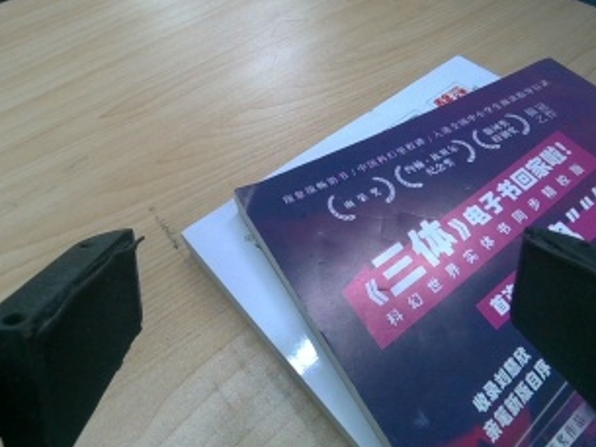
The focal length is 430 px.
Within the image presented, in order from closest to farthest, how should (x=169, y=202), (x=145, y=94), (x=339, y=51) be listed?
(x=169, y=202) < (x=145, y=94) < (x=339, y=51)

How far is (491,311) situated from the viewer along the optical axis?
0.146 metres

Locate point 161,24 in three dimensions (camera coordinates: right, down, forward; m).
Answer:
(-0.098, -0.143, 0.299)

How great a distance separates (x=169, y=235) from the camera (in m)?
0.196

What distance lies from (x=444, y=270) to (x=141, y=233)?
134 mm

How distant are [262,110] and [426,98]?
0.090 metres

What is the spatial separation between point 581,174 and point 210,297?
0.537ft

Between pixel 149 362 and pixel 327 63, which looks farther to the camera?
pixel 327 63

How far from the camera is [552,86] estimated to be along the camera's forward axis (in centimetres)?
21.2

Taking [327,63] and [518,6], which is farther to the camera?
[518,6]

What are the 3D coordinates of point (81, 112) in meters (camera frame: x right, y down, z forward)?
(-0.129, -0.066, 0.246)

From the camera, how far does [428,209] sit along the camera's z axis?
17.0cm

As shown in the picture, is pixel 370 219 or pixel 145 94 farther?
pixel 145 94

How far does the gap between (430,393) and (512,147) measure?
0.117 m

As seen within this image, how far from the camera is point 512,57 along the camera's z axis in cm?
26.9

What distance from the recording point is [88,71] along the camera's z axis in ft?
0.882

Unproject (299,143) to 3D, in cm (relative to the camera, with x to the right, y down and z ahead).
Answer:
(0.1, -4.3, 22.9)

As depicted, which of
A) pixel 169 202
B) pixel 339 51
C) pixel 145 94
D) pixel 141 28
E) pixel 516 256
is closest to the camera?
pixel 516 256

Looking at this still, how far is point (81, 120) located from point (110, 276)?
7.88 inches

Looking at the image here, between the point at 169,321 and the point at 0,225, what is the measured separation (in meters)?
0.105

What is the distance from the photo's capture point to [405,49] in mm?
275

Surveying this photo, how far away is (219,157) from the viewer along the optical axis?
8.82 inches

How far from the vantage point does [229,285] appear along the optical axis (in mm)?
162
